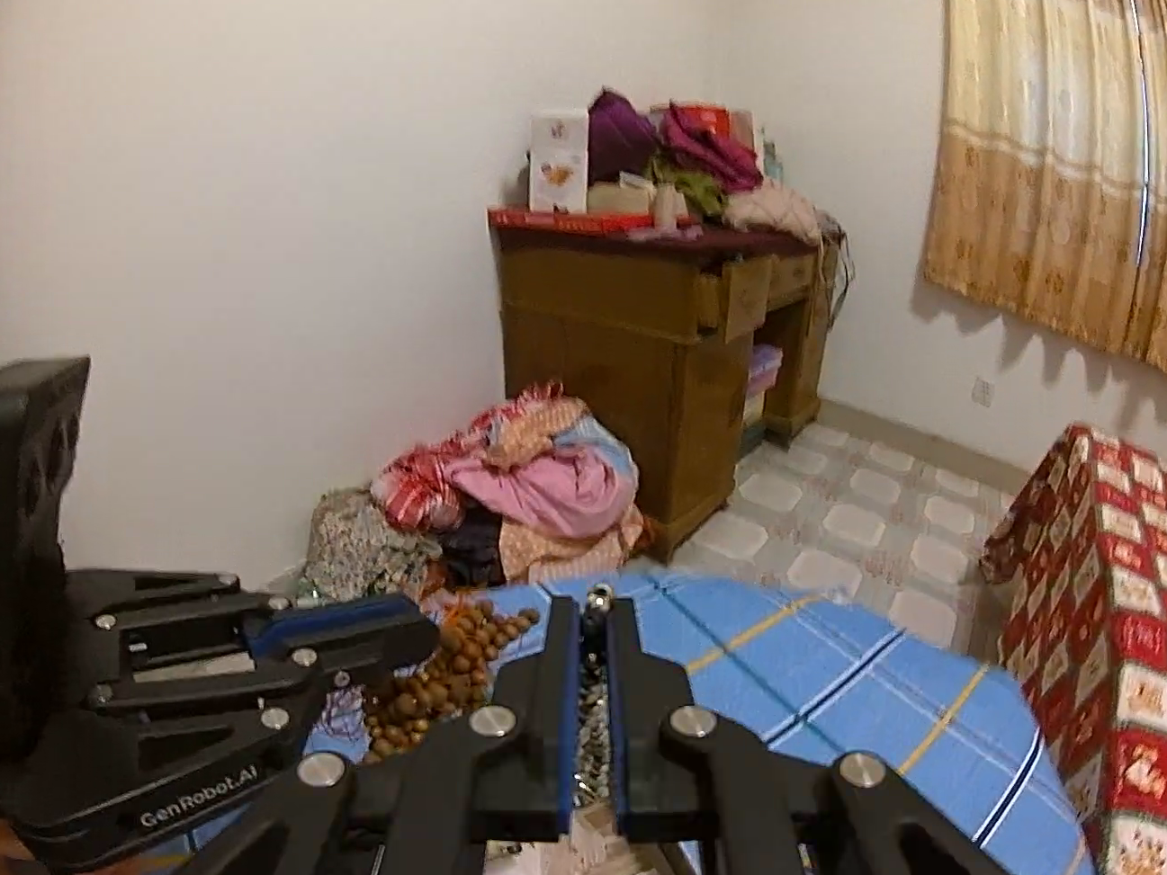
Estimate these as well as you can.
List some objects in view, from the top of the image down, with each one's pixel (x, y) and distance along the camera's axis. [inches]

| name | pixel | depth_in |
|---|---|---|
| purple cloth | [621, 138] | 45.5 |
| purple cloth | [691, 146] | 49.5 |
| white box | [559, 165] | 45.4 |
| red flat box | [499, 217] | 49.0 |
| wooden desk | [658, 338] | 45.3 |
| pile of clothes | [534, 488] | 47.1 |
| purple cloth | [564, 493] | 46.9 |

